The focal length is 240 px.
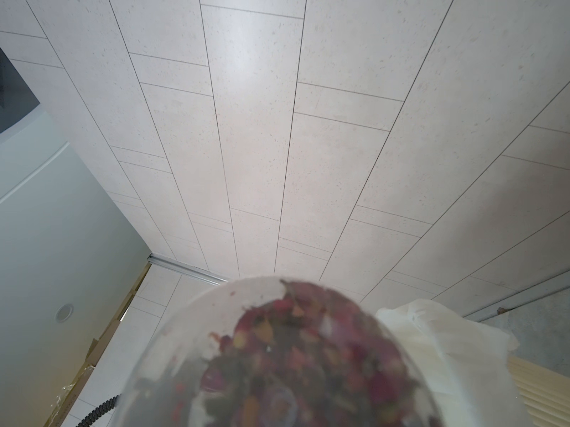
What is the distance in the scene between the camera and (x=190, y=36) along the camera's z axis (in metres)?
0.295

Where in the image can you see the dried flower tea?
(306,350)

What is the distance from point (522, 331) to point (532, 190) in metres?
0.268

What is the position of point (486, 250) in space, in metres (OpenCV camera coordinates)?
(0.338, 0.060, 0.427)

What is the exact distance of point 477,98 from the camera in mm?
279

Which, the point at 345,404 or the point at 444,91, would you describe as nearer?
the point at 345,404

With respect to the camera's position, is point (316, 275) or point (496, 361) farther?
point (316, 275)

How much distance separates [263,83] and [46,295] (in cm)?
202.4

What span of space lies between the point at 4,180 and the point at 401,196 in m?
1.722

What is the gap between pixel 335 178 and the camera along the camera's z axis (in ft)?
1.303

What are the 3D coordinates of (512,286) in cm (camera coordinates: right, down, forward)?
(42.3, 12.9, 47.4)

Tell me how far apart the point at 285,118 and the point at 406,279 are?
0.425 meters

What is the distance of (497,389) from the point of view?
15.4 centimetres

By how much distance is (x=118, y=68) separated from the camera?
34.6 cm

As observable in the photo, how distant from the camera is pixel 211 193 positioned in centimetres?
50.6

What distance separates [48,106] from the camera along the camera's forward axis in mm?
437

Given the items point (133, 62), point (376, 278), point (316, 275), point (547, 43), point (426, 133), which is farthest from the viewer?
point (316, 275)

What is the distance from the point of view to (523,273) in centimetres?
44.3
